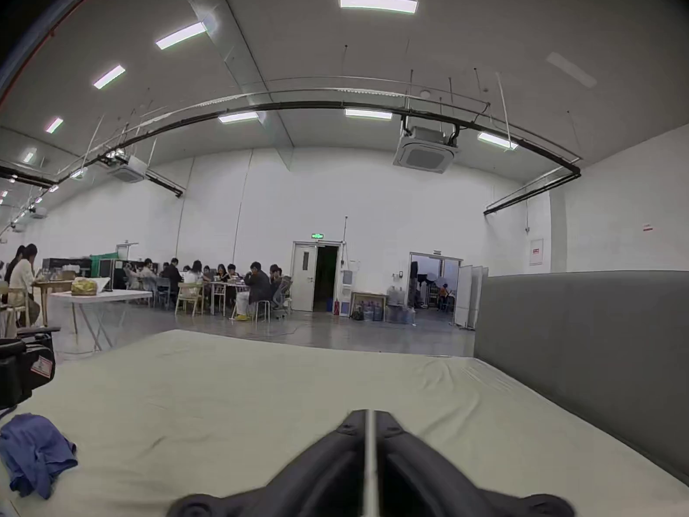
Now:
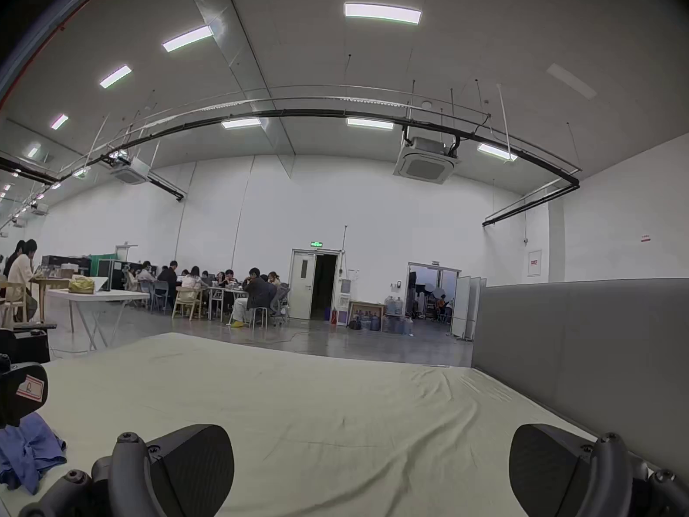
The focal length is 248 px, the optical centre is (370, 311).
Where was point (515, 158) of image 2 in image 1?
[515, 147]
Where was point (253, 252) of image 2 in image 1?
[254, 246]
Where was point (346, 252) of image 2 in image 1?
[347, 243]
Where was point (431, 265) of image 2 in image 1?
[432, 255]
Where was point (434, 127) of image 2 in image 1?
[434, 116]
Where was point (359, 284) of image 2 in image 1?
[361, 274]
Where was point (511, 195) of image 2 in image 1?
[511, 184]
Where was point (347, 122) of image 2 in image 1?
[345, 113]
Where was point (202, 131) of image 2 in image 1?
[199, 127]
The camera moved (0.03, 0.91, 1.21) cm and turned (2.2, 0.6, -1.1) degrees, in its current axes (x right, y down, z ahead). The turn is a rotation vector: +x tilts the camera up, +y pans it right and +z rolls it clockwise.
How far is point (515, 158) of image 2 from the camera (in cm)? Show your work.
In image 1: (515, 147)
Lens distortion: too large to triangulate
Estimated depth ≈ 544.2 cm
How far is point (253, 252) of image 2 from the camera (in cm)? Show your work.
In image 1: (254, 246)
Lens distortion: too large to triangulate
Estimated depth ≈ 704.4 cm
